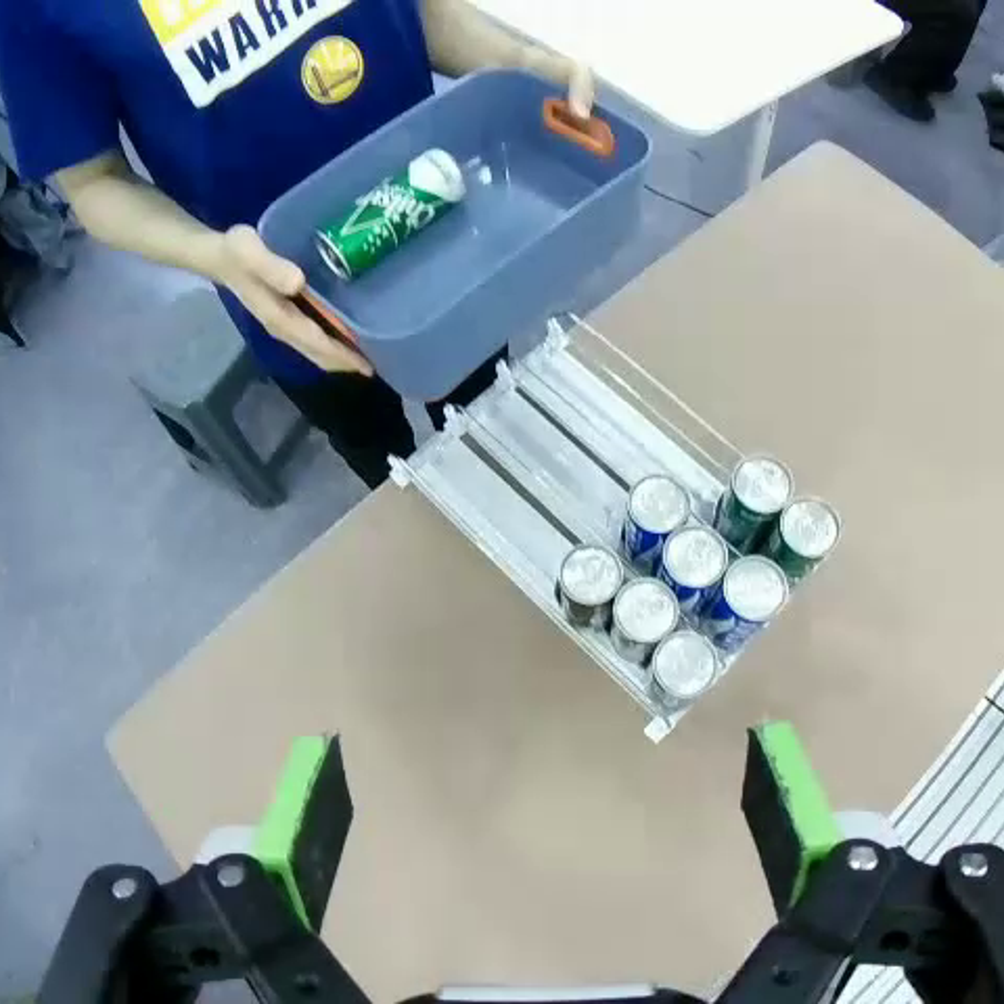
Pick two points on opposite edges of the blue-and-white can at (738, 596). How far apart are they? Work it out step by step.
Actual size: about 4.8 cm
Opposite edges: (722, 580), (765, 623)
Size in pixels = sqrt((765 - 722)^2 + (623 - 580)^2) = 61 px
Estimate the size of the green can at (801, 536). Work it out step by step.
Actual size: about 6.4 cm
Opposite edges: (776, 562), (831, 507)
Size in pixels = sqrt((831 - 776)^2 + (562 - 507)^2) = 78 px
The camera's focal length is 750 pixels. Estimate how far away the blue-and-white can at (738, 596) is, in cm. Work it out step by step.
Depth = focal length * actual size / size in pixels = 750 * 4.8 / 61 = 59.0 cm
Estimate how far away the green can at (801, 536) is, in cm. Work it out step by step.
Depth = focal length * actual size / size in pixels = 750 * 6.4 / 78 = 61.5 cm
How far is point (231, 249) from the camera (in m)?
0.512
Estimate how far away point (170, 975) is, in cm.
8.8
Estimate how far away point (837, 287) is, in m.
0.836
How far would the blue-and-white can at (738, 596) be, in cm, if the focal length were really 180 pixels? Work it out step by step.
Depth = focal length * actual size / size in pixels = 180 * 4.8 / 61 = 14.2 cm
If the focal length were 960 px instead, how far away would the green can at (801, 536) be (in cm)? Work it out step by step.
Depth = focal length * actual size / size in pixels = 960 * 6.4 / 78 = 78.8 cm
